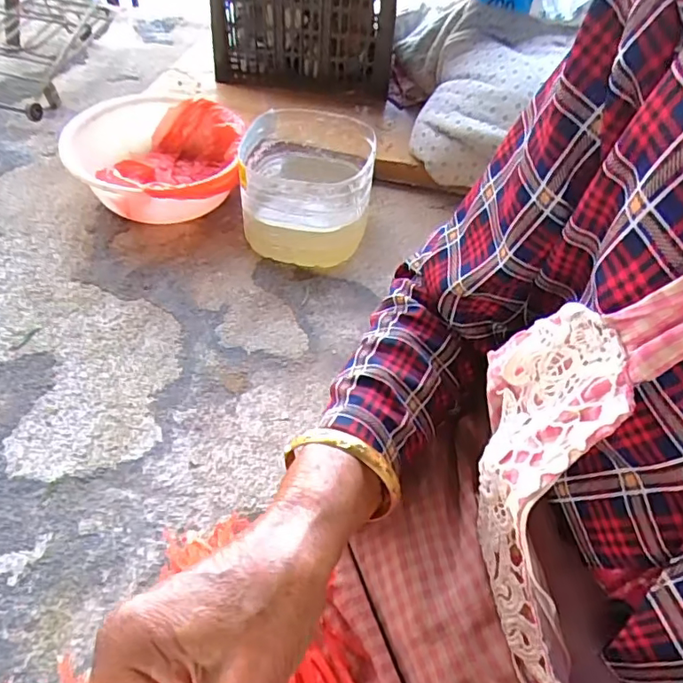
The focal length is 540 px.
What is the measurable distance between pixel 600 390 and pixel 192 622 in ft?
0.573

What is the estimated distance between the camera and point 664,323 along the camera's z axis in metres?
0.182

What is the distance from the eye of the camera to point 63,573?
26.92 inches

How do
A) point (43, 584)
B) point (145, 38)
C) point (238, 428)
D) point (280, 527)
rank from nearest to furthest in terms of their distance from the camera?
point (280, 527) → point (43, 584) → point (238, 428) → point (145, 38)

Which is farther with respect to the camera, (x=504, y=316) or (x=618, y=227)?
(x=504, y=316)

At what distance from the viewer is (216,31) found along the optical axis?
50.23 inches

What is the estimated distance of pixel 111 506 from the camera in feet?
2.435

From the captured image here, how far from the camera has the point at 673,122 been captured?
0.174 meters

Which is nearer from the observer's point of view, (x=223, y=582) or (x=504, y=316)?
(x=223, y=582)

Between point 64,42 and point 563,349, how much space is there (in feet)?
5.787

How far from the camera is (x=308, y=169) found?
1.110 metres

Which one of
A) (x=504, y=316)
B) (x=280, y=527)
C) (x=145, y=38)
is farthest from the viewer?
(x=145, y=38)

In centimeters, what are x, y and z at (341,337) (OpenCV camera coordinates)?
(0.1, -0.7, 96.8)

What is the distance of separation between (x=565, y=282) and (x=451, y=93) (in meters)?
1.012

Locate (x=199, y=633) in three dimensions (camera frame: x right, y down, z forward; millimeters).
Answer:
(-52, 106, 194)

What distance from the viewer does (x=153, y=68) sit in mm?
1546

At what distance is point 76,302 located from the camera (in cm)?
96.5

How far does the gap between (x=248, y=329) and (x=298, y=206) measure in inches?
9.33

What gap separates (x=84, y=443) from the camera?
79.8cm

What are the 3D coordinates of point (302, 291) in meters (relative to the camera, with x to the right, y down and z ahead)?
(-0.074, -0.096, 1.022)

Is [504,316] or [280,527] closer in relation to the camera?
[280,527]

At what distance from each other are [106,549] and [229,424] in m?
0.238

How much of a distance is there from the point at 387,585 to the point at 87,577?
53.2cm
